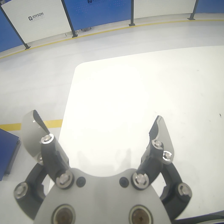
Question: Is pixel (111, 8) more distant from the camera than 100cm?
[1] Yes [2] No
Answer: 1

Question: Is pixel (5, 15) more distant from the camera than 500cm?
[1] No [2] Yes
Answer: 1

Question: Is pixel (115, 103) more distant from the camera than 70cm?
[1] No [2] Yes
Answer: 1

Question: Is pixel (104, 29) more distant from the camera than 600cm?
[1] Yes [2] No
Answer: 2

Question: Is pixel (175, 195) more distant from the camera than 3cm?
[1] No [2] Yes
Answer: 2

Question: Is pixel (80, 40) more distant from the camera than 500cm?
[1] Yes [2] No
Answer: 2

